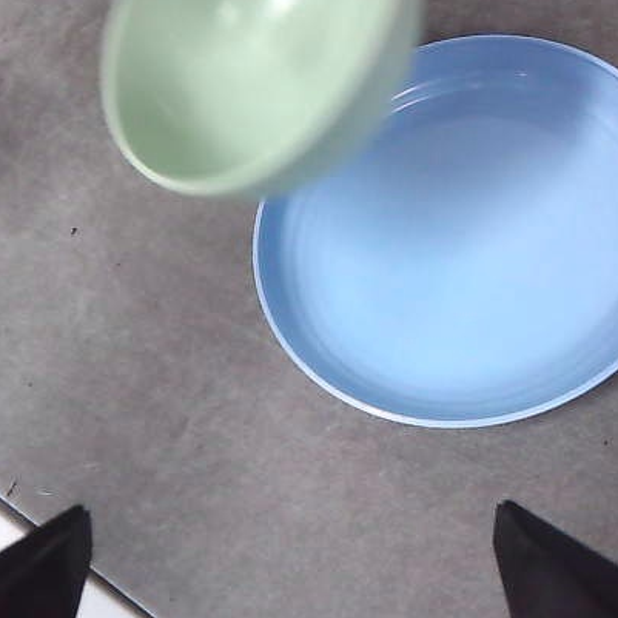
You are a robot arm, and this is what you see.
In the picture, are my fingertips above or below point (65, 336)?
below

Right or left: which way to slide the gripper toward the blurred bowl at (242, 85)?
left

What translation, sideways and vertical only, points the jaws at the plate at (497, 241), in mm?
98 to the right, 4 up

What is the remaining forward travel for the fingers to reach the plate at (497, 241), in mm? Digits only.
229

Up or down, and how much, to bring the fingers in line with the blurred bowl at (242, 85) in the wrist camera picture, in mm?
74 up

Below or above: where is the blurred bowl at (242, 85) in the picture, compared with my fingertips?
above

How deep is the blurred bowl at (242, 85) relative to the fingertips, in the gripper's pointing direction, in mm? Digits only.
267

